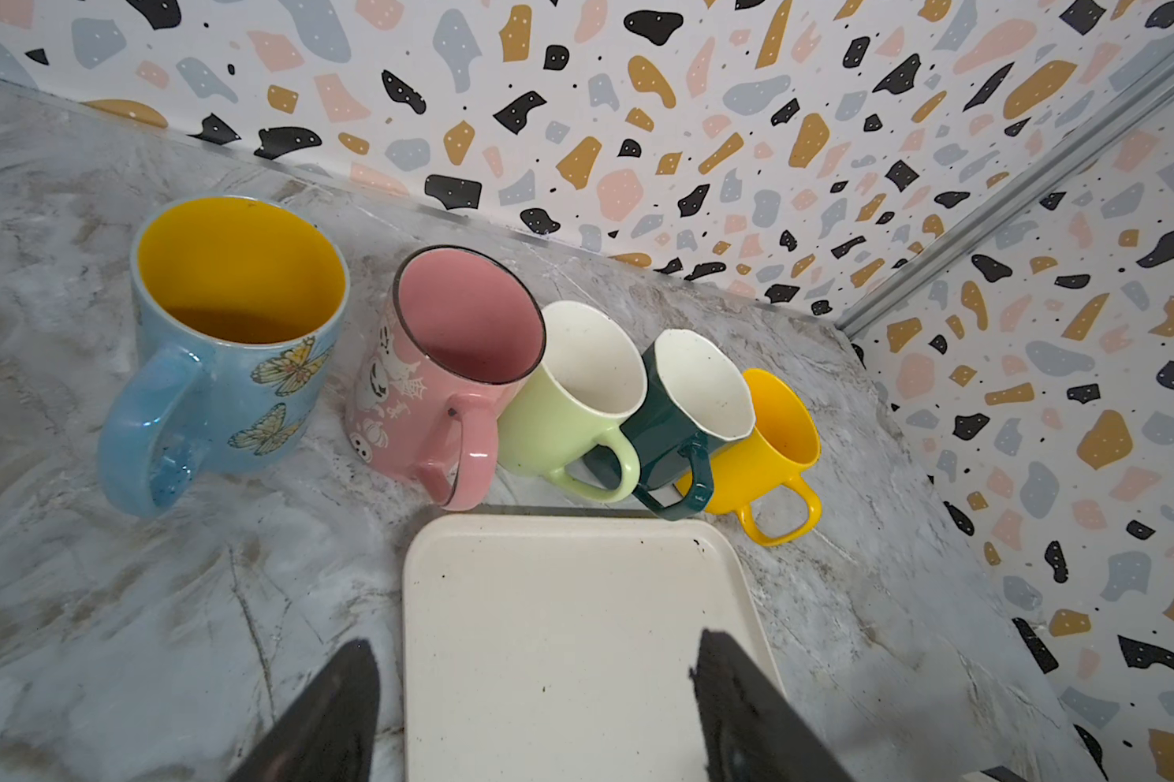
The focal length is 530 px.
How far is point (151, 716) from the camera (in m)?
0.23
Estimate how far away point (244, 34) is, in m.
0.39
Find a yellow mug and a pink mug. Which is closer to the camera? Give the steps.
Yellow mug: at (763, 463), depth ≈ 38.7 cm
Pink mug: at (421, 404), depth ≈ 27.0 cm
Comparison: 27.0 < 38.7
Closer: pink mug
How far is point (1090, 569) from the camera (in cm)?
60.3
